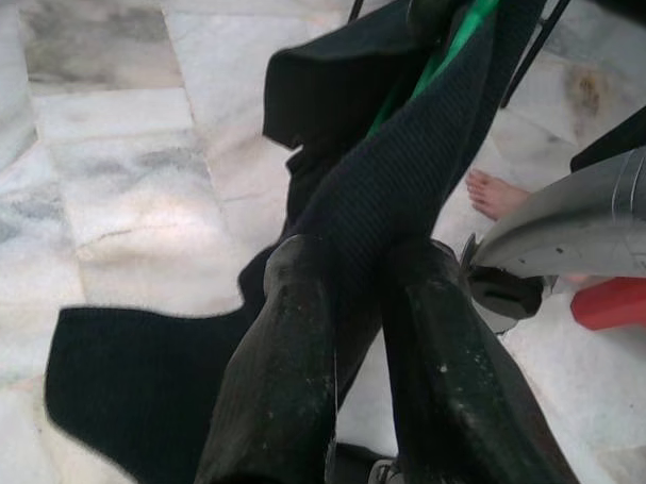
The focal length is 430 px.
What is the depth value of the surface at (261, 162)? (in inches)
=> about 35 in
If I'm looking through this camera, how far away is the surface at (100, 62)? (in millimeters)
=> about 950 mm
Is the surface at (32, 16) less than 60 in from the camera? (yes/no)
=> yes
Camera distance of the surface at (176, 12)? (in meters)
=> about 1.03 m
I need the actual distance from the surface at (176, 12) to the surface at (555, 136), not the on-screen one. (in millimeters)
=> about 965 mm
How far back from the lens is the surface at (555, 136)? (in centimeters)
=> about 104 cm
